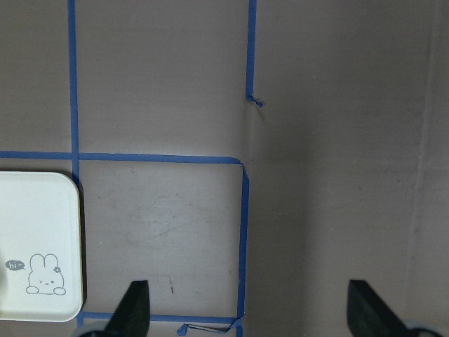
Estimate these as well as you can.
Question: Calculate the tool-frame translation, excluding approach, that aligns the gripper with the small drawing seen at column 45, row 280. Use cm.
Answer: Shift 28.1 cm to the left and 14.1 cm down.

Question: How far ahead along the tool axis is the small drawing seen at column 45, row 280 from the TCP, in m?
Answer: Something like 0.303 m.

